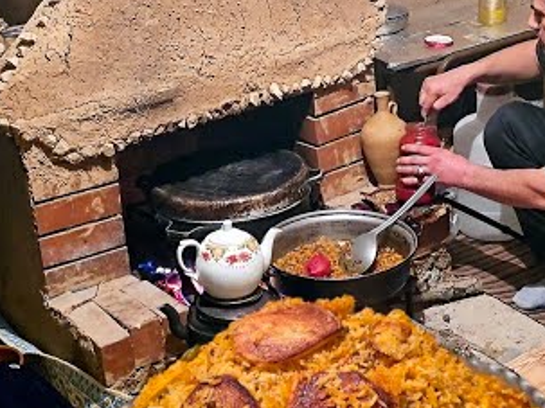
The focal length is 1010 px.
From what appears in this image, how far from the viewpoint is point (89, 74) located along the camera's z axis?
3.11m

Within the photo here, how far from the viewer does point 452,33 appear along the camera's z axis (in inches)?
154

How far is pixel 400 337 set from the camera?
252cm

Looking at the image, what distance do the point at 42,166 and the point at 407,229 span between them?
1.12 metres

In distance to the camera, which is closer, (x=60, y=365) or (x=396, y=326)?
(x=396, y=326)

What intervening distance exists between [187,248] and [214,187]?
0.22m

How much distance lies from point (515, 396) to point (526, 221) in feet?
3.68

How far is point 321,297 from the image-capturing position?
2900 millimetres

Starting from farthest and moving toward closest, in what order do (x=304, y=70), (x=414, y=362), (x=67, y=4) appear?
(x=304, y=70) → (x=67, y=4) → (x=414, y=362)

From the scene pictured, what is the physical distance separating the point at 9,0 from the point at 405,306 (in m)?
1.61

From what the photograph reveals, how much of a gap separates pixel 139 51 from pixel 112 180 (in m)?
0.42

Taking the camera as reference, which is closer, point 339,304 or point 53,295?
point 339,304

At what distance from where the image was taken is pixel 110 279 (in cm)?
338

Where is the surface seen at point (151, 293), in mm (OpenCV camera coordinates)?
(-383, 288, 3279)

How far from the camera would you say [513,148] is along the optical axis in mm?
3537

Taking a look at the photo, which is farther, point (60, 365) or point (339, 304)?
point (60, 365)

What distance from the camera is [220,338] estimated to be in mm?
2573

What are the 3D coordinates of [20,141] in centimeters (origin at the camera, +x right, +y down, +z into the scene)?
(-74, -19, 308)

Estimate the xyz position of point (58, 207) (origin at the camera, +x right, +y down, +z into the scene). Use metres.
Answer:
(-0.66, 0.01, 3.20)

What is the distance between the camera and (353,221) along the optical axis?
3.13 meters

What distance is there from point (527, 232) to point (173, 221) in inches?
48.7

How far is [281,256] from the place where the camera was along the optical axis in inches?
123

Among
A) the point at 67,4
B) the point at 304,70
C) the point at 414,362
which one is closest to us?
the point at 414,362
